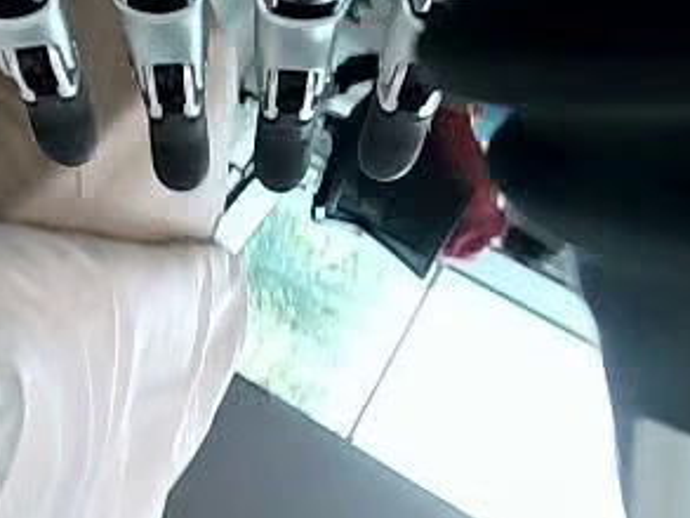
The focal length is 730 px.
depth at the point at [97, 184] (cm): 41.1
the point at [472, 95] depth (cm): 7.7
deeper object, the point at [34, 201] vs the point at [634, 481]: point at [34, 201]
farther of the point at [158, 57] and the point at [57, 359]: point at [57, 359]
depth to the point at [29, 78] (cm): 13.2
